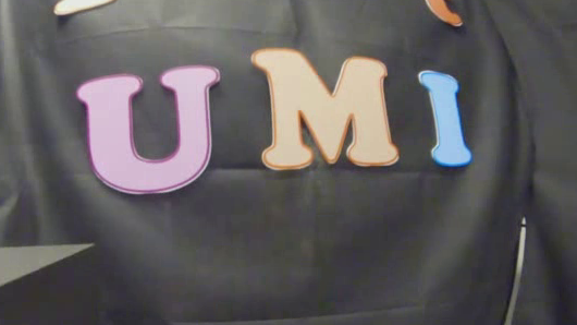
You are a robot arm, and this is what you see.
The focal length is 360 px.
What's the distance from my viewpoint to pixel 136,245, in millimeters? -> 660mm
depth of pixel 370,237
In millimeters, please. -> 775mm
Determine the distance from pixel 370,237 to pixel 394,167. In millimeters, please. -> 193mm
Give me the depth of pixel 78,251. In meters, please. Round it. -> 0.33m
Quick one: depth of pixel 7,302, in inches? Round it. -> 6in
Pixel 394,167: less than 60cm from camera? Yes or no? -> no
